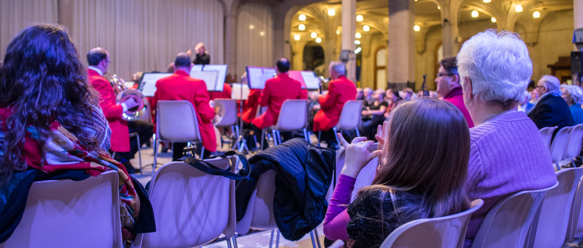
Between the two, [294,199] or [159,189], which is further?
[294,199]

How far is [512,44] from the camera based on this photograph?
1.30m

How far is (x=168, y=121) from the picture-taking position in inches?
147

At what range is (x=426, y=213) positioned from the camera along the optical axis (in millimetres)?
994

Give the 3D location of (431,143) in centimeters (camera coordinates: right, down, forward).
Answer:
(31, 4, 97)

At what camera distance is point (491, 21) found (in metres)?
18.2

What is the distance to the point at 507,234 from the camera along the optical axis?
1129mm

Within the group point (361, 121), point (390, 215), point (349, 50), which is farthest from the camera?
point (349, 50)

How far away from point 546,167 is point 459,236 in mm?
416

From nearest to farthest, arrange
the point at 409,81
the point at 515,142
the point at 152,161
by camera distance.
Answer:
the point at 515,142
the point at 152,161
the point at 409,81

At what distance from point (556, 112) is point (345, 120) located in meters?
2.26

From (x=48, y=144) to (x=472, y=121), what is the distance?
1.77m

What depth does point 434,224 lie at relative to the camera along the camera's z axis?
3.00 ft

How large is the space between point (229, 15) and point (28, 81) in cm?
1199

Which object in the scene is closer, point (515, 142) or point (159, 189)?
point (515, 142)

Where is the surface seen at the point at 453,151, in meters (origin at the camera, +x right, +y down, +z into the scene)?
(0.36, 0.06, 0.97)

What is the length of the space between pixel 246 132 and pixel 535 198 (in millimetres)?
5236

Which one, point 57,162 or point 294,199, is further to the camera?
point 294,199

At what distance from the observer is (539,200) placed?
3.71 feet

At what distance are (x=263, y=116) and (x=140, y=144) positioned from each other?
1466mm

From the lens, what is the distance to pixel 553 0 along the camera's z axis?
1498 centimetres

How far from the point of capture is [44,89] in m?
1.35

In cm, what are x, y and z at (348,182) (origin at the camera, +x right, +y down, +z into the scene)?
(15, 16, 118)
